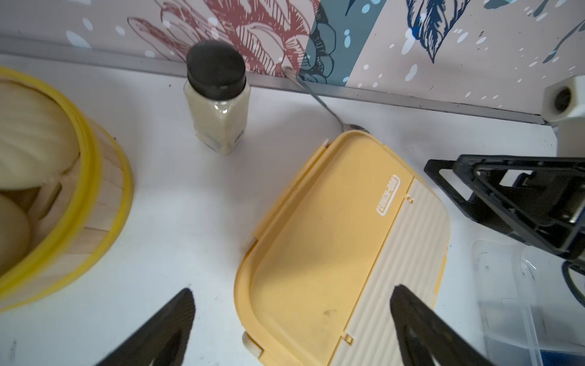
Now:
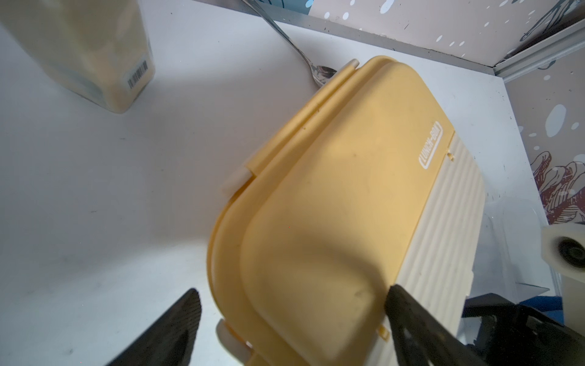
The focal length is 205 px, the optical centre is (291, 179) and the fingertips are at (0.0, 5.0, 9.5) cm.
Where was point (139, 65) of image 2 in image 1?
[240, 132]
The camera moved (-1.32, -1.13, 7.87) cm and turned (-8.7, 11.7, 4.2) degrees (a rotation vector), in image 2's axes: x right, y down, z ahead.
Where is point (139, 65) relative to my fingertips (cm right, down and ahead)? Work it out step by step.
Same point in image 1: (240, 132)
Lens distortion: small
Corrected for the turn = (240, 132) rotated by (8.7, -11.7, -4.2) degrees = (183, 98)
Shift in x = 183 - 139 = 44 px
Pixels from centre = 183 - 291 = -108 px
Depth = (focal length * move right - pixels from centre * move ahead) / shift = (205 * (-1.32) - (-108) * 7.87) / 44 = (-270.6 - (-849.96)) / 44 = 579.36 / 44 = 13.2 cm
Right of the camera ~ -9.8 cm
Down from the camera ~ -6.8 cm
Offset = (right, down, depth) - fingertips = (-9.8, -6.8, 13.2) - (0.0, 5.0, 9.5) = (-9.8, -11.8, 3.7) cm
Between the fingers? no
